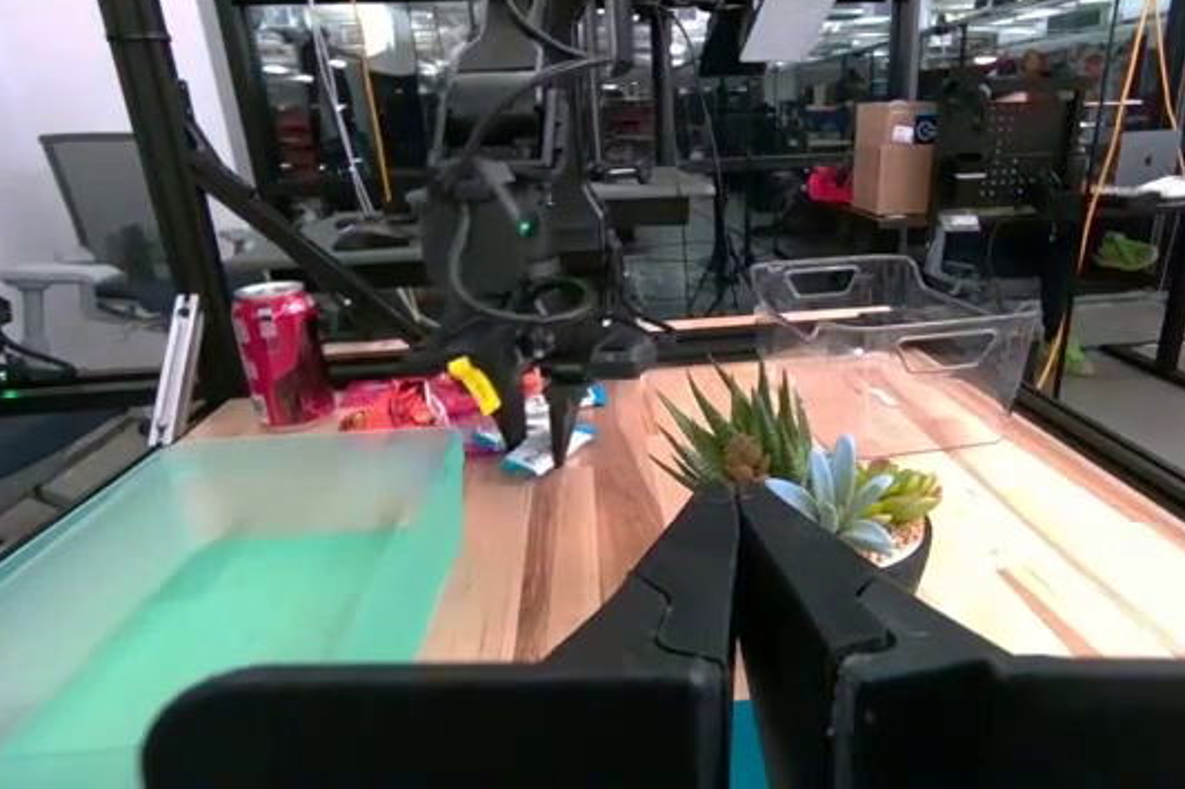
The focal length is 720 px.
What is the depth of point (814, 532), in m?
0.086
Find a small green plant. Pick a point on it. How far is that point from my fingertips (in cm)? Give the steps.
Where the fingertips would meet: pixel (742, 511), depth ≈ 10.9 cm
Small green plant: pixel (750, 447), depth ≈ 33.6 cm
Ahead = object depth − fingertip depth = 33.6 − 10.9 = 22.7 cm
Right of the fingertips ≈ 2.6 cm
Down from the fingertips ≈ 0.9 cm
Straight-line distance = √(ahead² + right² + down²) = √(22.7² + 2.6² + 0.9²) = 22.9 cm
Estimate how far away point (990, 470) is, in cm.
52.3
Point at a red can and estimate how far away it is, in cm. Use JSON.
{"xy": [274, 310], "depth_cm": 59.5}
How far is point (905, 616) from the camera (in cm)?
6.5
